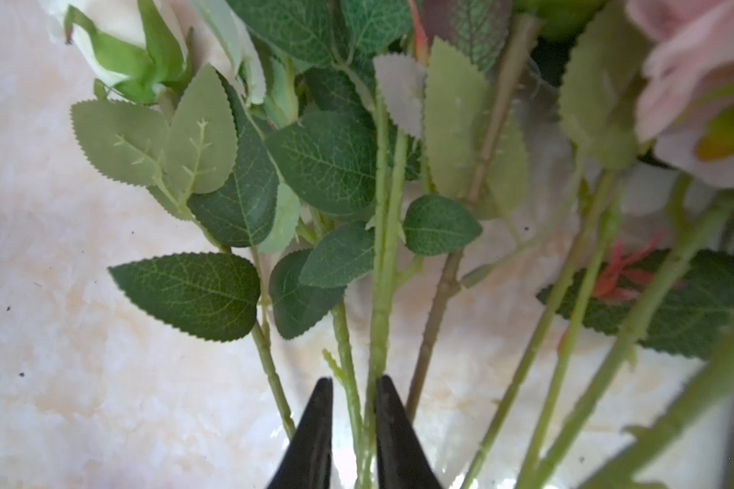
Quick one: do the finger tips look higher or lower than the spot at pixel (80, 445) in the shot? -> In the shot, the finger tips appear higher than the spot at pixel (80, 445).
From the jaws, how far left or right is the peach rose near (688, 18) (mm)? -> It comes to 62 millimeters right.
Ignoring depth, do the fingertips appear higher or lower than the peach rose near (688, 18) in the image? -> The fingertips are lower in the image.
